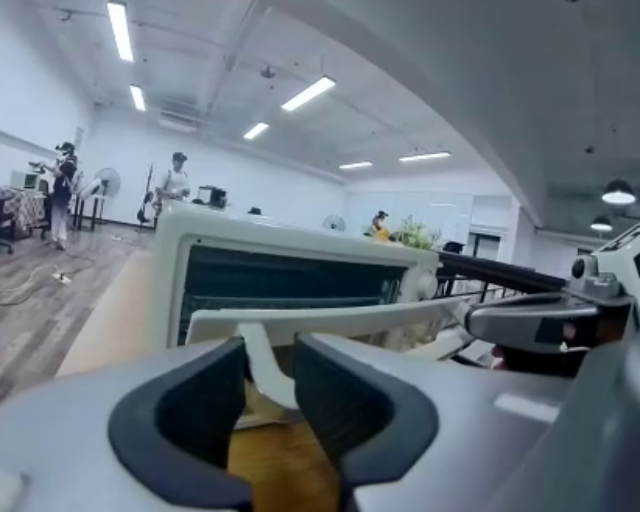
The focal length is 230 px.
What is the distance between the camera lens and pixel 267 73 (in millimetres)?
2433

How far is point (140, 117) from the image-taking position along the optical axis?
3.959 m

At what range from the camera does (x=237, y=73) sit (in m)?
3.407

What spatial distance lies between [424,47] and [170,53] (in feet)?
13.069

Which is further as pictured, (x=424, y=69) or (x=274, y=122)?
(x=274, y=122)

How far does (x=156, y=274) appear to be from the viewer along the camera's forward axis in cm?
16.3

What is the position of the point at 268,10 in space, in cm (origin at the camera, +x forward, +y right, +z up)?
(187.8, -47.4, 294.8)

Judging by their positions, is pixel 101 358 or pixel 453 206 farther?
pixel 453 206

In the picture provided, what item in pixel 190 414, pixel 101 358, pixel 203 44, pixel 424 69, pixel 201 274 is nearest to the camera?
pixel 190 414

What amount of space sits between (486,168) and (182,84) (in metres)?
7.414

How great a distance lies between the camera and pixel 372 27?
959 millimetres

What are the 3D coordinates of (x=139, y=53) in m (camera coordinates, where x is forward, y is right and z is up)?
(2.356, -2.974, 3.469)

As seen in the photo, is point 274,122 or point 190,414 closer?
point 190,414

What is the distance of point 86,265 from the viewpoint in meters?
2.032

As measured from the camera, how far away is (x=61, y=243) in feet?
6.963

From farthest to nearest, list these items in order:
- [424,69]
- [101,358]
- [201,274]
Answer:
1. [424,69]
2. [101,358]
3. [201,274]

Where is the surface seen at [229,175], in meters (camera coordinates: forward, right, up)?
(5.181, -2.172, 1.972)

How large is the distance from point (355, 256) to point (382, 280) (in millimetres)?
97

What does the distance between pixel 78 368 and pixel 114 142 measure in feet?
20.695

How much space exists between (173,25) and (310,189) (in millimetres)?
4765

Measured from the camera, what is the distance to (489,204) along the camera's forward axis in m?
5.785

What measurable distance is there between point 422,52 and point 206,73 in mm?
3988

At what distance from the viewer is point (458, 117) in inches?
68.15
